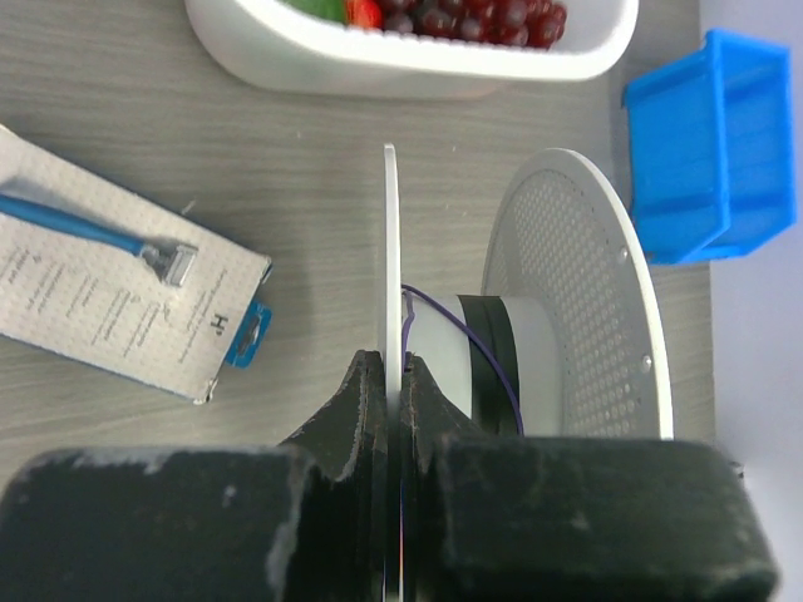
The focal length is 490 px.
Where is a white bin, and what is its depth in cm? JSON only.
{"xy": [385, 59], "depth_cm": 28.1}
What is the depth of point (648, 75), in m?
0.565
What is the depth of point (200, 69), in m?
0.370
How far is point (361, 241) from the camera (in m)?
0.434
